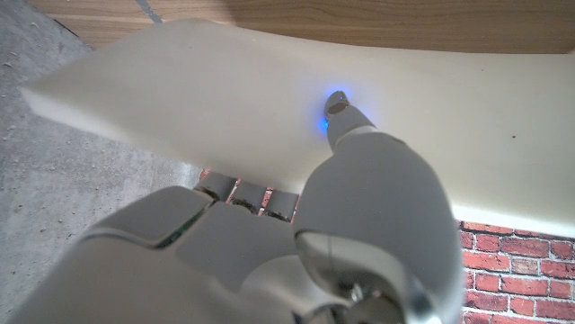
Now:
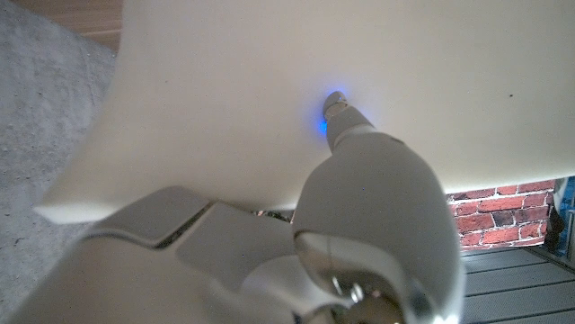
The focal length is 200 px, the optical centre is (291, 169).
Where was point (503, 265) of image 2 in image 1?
out of view
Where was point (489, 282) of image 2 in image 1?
out of view
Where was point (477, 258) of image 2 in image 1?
out of view
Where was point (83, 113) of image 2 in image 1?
[146, 153]
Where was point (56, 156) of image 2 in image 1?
[117, 180]
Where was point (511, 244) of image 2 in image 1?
out of view
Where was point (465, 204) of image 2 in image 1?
[474, 314]
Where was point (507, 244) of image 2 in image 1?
out of view
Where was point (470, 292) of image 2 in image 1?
out of view
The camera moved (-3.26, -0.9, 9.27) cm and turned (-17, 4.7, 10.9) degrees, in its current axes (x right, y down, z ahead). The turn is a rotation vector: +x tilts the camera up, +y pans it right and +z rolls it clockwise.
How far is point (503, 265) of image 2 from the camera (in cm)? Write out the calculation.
In image 1: out of view, so can't triangulate
Depth by eye ≈ 167.8 cm
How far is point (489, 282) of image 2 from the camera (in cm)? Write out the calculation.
In image 1: out of view, so can't triangulate
Depth by eye ≈ 155.8 cm
